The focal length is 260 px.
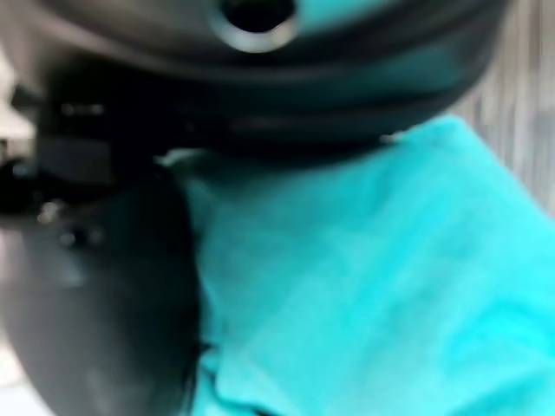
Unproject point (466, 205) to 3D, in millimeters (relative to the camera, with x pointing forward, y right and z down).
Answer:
(98, 72, -4)

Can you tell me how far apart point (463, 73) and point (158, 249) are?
0.09 metres

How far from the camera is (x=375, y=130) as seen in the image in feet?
0.26

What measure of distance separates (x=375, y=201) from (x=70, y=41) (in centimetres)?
9.4

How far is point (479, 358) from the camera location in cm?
8.1

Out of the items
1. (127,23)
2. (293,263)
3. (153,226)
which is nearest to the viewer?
(127,23)

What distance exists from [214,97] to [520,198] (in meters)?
0.12

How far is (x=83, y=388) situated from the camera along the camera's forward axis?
0.211ft

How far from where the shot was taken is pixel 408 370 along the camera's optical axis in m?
0.08

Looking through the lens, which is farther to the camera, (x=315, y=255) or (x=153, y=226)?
(x=315, y=255)

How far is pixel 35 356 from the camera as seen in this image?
62 millimetres

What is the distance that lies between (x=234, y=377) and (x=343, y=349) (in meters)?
0.04

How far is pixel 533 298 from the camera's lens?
3.36 inches

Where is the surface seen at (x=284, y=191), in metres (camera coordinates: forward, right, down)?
(0.095, 0.003, -0.010)

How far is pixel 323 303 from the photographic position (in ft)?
0.29

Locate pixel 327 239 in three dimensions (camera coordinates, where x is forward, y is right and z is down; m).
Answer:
(0.094, 0.019, 0.008)

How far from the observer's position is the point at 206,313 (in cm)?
8.6

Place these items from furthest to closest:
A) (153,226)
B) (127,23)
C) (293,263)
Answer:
(293,263) > (153,226) > (127,23)

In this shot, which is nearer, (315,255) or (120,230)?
(120,230)

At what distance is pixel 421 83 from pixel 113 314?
93 mm

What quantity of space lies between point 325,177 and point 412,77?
0.139 feet

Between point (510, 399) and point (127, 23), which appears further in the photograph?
point (510, 399)

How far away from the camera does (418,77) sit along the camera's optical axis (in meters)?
0.06
